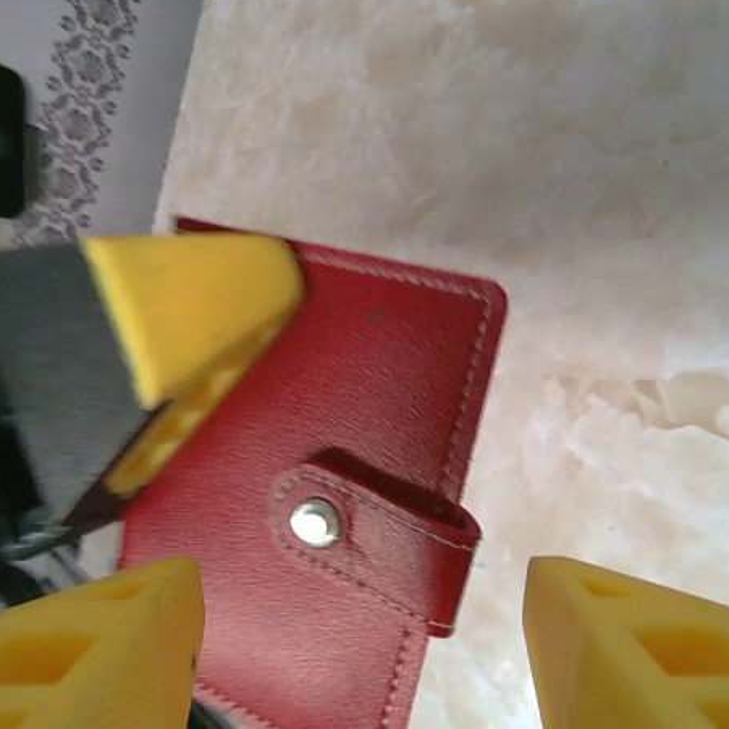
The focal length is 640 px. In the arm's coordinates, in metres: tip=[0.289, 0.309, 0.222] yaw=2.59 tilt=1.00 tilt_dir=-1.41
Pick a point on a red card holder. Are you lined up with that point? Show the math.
Red card holder: pixel (375, 438)
Where the gripper would land, going straight down: (480, 572)
Offset right in the picture ~ -0.016 m
Offset up in the picture ~ 0.024 m
Picture right, in the arm's axes = (cos(yaw), sin(yaw)) = (cos(2.59), sin(2.59)) = (-0.852, 0.524)
Picture up, in the arm's axes = (-sin(yaw), cos(yaw)) = (-0.524, -0.852)
Move = offset right * picture right + offset up * picture up = -0.016 * (-0.852, 0.524) + 0.024 * (-0.524, -0.852) = (0.001, -0.029) m
New position = tip + move = (0.289, 0.309) + (0.001, -0.029) = (0.290, 0.280) m
Length of the move = sqrt(0.001**2 + (-0.029)**2) = 0.029 m
Lined up (within 0.02 m)? 0.029 >= 0.02, so no
